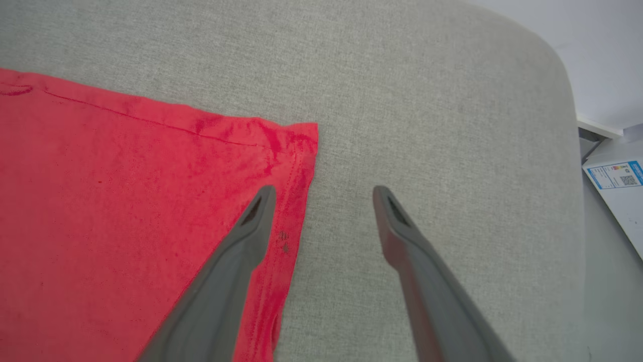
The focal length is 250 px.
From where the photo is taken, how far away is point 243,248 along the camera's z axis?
76 mm

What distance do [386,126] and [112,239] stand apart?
210 mm

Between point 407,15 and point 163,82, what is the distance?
9.06 inches

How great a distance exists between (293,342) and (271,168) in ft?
0.39

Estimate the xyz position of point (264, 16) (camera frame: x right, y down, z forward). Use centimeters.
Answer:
(-4.8, -14.0, 20.9)

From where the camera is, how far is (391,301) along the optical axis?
176 millimetres

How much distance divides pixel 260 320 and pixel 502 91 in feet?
0.95

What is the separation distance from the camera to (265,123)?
0.578 ft

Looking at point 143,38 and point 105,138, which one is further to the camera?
point 143,38

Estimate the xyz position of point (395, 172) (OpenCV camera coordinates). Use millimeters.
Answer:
(60, -5, 194)

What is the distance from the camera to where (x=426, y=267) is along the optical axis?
0.07 metres

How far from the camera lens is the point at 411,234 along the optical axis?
80 mm

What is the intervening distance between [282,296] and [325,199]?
0.235 ft

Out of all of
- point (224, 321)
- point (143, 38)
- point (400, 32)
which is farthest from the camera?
point (400, 32)

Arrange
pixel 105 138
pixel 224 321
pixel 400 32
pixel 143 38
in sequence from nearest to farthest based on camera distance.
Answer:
1. pixel 224 321
2. pixel 105 138
3. pixel 143 38
4. pixel 400 32

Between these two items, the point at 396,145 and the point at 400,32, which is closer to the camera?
the point at 396,145

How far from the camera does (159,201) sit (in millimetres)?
162

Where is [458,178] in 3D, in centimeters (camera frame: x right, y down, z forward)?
(11.5, 0.0, 20.2)

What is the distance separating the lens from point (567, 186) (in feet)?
0.75

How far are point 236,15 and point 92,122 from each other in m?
0.14

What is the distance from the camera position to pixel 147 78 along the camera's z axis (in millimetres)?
179

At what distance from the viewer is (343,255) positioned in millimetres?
176
